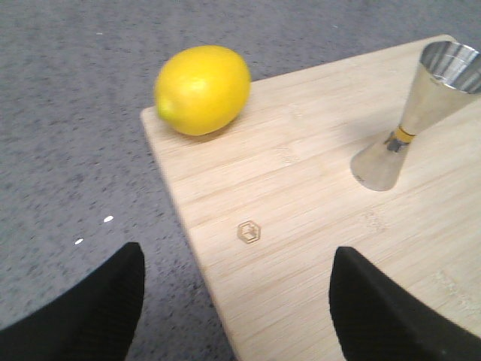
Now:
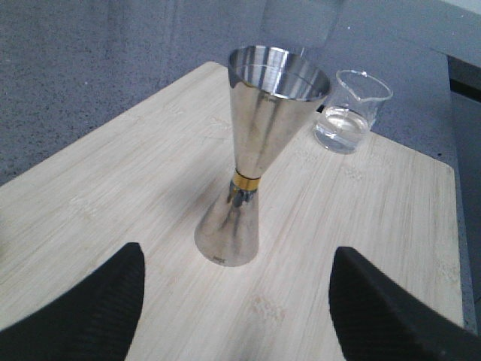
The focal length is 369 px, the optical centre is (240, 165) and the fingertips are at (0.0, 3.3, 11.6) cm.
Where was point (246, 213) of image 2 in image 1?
[393, 156]
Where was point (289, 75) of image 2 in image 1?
[469, 69]
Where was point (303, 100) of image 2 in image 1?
[466, 92]
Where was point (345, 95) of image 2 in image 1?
out of view
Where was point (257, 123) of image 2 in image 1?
[420, 96]
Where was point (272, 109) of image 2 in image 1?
[435, 90]
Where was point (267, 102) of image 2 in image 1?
[433, 85]
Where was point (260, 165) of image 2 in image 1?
[416, 126]
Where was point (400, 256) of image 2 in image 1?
out of view
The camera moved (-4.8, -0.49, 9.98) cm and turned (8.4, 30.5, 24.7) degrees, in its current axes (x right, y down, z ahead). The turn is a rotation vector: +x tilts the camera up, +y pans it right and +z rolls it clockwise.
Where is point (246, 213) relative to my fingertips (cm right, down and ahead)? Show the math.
Same point in image 1: (393, 156)
Lens distortion: small
Corrected for the turn = (393, 156) rotated by (-8.4, -30.5, -24.7) degrees = (189, 191)
Parallax in x = 189 - 246 = -57 px
Pixels from centre = 189 - 240 = -51 px
Depth = (focal length * move right - pixels from centre * move ahead) / parallax = (369 * (-4.8) - (-51) * 9.98) / (-57) = (-1771.2 - (-508.98)) / (-57) = -1262.22 / (-57) = 22.1 cm
Right of the camera = (x - centre x) * depth / focal length = (246 - 240) * 22.1 / 369 = 0.4 cm
Down from the camera = (y - centre y) * depth / focal length = (213 - 165) * 22.1 / 369 = 2.9 cm
Offset = (right, down, depth) - fingertips = (0.4, 2.9, 22.1) - (0.0, 3.3, 11.6) = (0.4, -0.4, 10.5) cm
If I closed now, would that point be between the fingertips? no
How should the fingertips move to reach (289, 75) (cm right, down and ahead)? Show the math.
Same point in image 1: (469, 69)
Lens distortion: small
Corrected for the turn = (469, 69) rotated by (-8.4, -30.5, -24.7) degrees = (211, 99)
Parallax in x = 211 - 289 = -78 px
Pixels from centre = 211 - 240 = -29 px
Depth = (focal length * move right - pixels from centre * move ahead) / parallax = (369 * (-4.8) - (-29) * 9.98) / (-78) = (-1771.2 - (-289.42)) / (-78) = -1481.78 / (-78) = 19.0 cm
Right of the camera = (x - centre x) * depth / focal length = (289 - 240) * 19.0 / 369 = 2.5 cm
Down from the camera = (y - centre y) * depth / focal length = (75 - 165) * 19.0 / 369 = -4.6 cm
Offset = (right, down, depth) - fingertips = (2.5, -4.6, 19.0) - (0.0, 3.3, 11.6) = (2.5, -7.9, 7.4) cm
If I closed now, would that point be between the fingertips? no
